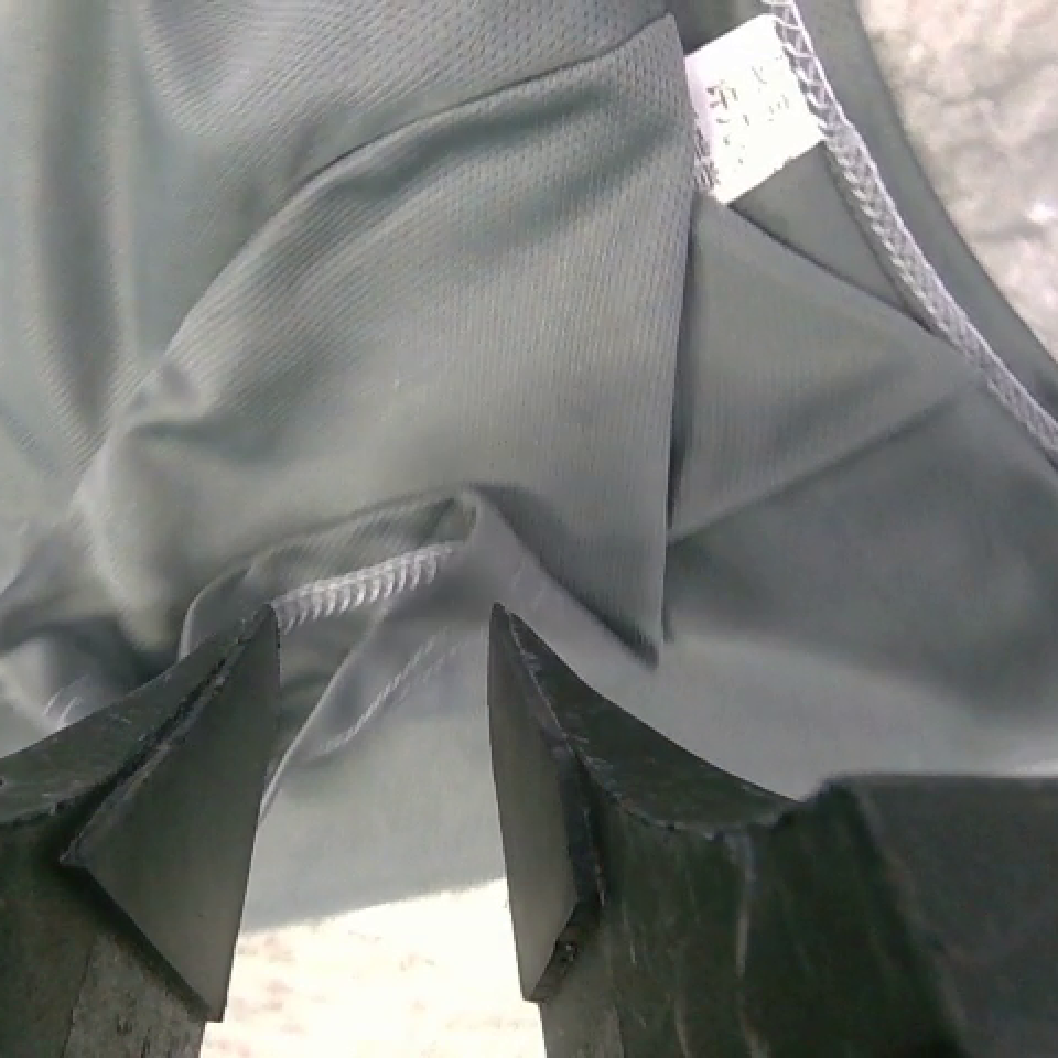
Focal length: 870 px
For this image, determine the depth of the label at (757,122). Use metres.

0.135

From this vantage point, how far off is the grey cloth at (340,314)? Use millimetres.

153

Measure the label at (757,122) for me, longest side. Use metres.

0.022

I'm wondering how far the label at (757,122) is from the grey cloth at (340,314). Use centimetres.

7.4

